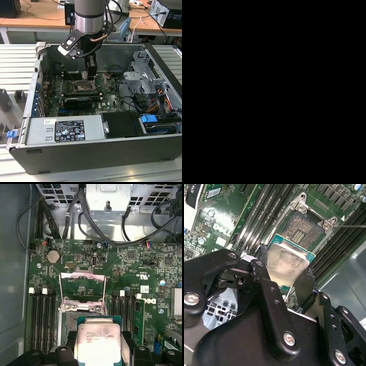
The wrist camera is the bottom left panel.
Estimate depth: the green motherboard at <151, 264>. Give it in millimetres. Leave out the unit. 237
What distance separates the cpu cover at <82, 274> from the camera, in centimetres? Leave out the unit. 24.6
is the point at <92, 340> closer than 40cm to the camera yes
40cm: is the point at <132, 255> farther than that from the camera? no
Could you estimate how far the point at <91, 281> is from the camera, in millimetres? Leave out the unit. 245
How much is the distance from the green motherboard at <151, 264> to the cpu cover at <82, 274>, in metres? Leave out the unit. 0.106
